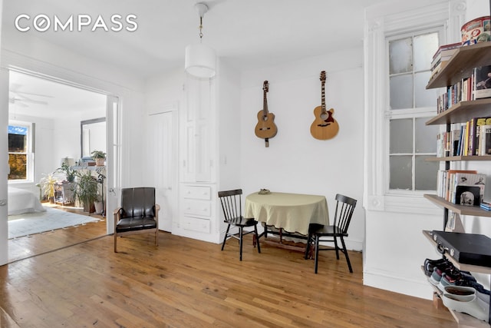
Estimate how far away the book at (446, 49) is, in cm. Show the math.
Endpoints: (432, 56), (461, 43)
True span: about 21.9 cm
Apparent span = sqrt((461 - 432)^2 + (56 - 43)^2) = 32 px
Focal length: about 230 px
Distance from the camera = focal length * true span / apparent span = 230 * 21.9 / 32 = 157.4 cm
